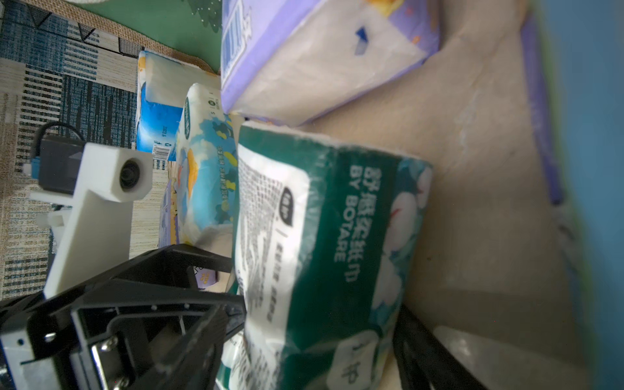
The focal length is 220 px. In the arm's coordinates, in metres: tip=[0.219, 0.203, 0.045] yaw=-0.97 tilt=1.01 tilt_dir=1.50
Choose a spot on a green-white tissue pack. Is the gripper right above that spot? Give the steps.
Green-white tissue pack: pixel (320, 236)
Spot straight below the gripper: (309, 318)
Gap right in the image ≈ 0.034 m
Gap up in the image ≈ 0.036 m
Image right, in the arm's axes = (cos(yaw), sin(yaw)) = (cos(-0.97), sin(-0.97)) = (0.565, -0.825)
Image up, in the arm's axes = (-sin(yaw), cos(yaw)) = (0.825, 0.565)
Move = gap right × image right + gap up × image up = 0.034 × (0.565, -0.825) + 0.036 × (0.825, 0.565) = (0.049, -0.008) m
Target = tip + move = (0.219, 0.203) + (0.049, -0.008) = (0.268, 0.195) m
Length of the move = √(0.049² + (-0.008)²) = 0.050 m
Lined up (within 0.02 m)? 0.050 ≥ 0.02, so no
